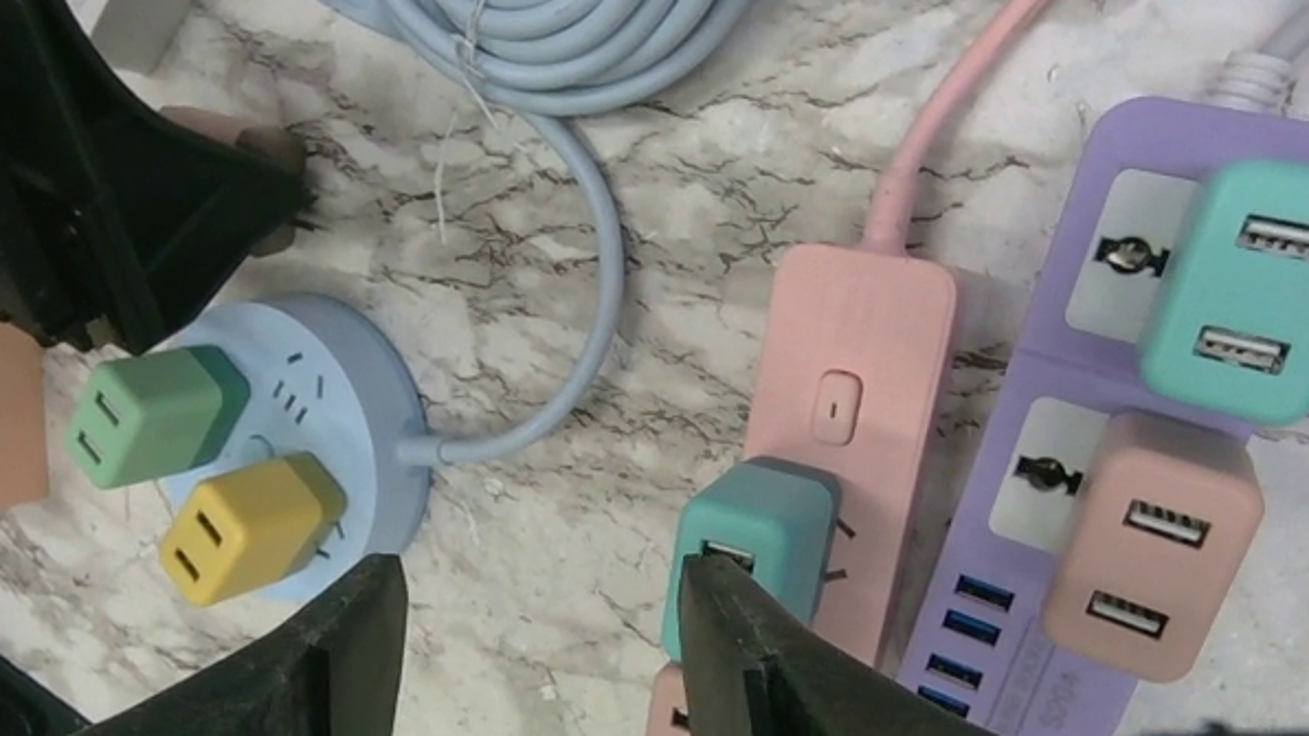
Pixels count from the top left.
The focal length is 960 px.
Which is nearer in depth, the teal charger at (1277,260) or the purple plastic power strip?
(A) the purple plastic power strip
(B) the teal charger
Answer: (B)
Compute the depth of the plug at (1173,506) in camera coordinates.
(A) 16 cm
(B) 24 cm
Answer: (A)
How much length does the plug at (1173,506) have?
(A) 2 cm
(B) 5 cm
Answer: (B)
